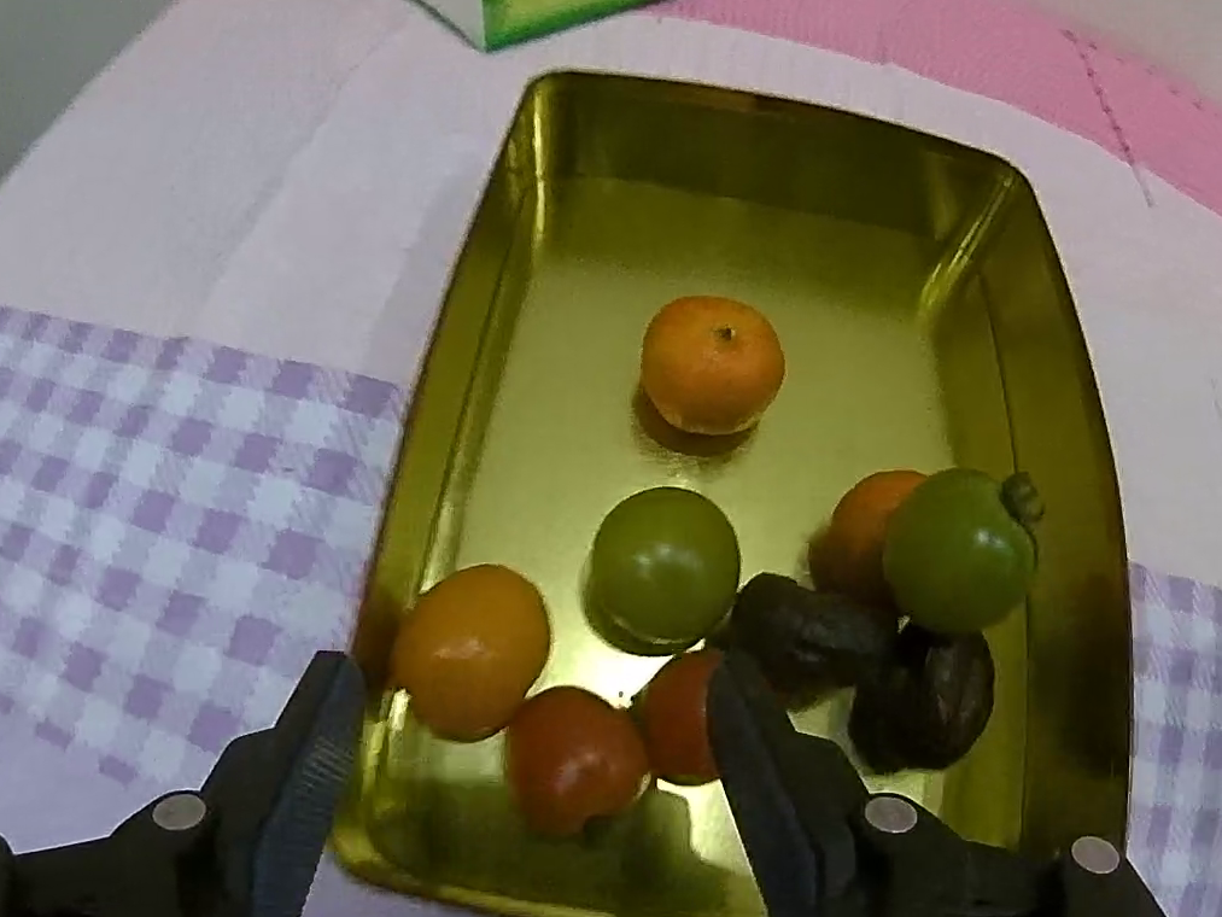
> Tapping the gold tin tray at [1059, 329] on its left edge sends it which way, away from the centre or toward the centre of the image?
Away from the centre
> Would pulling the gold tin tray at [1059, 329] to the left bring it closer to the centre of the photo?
Yes
